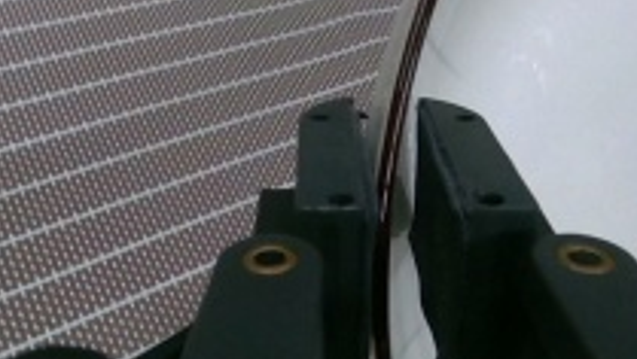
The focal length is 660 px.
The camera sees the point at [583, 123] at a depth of 16.7 centimetres.
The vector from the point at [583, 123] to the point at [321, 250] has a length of 11.3 centimetres.
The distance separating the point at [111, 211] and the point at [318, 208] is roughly 11.5 centimetres.
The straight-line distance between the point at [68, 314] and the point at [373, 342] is 10.4 centimetres.
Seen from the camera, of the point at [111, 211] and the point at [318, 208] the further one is the point at [111, 211].
